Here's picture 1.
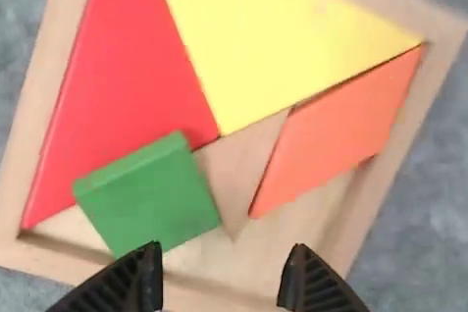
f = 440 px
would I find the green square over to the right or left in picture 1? left
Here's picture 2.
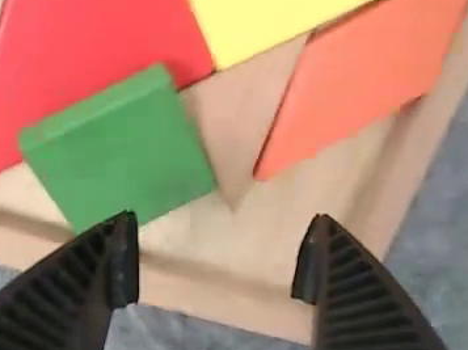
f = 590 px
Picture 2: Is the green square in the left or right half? left
